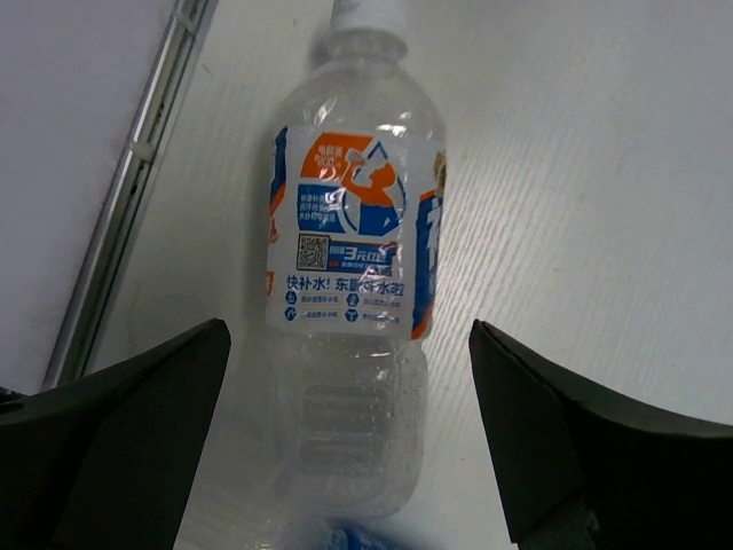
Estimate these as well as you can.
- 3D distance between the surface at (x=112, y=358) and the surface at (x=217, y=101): 0.133 m.
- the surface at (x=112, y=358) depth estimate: 0.214 m.
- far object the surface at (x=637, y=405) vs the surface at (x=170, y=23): The surface at (x=170, y=23).
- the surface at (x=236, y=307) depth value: 0.216 m.
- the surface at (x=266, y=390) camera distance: 0.219 m.
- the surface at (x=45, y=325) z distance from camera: 0.208 m.
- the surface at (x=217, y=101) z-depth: 0.212 m.
